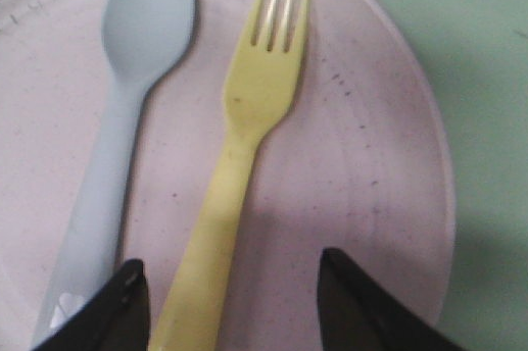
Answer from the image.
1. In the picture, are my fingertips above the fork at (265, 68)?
no
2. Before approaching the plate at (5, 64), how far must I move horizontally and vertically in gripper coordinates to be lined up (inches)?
left: 3.3 inches, up: 1.5 inches
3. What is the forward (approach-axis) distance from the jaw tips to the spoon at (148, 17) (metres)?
0.085 metres
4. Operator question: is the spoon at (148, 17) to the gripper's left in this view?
yes
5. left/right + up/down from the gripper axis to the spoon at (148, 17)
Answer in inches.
left: 1.3 inches, up: 2.1 inches
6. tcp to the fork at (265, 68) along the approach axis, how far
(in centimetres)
7.9 centimetres
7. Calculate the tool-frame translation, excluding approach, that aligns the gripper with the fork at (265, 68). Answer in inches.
right: 0.4 inches, up: 1.4 inches
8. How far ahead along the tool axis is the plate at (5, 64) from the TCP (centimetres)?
8.0 centimetres
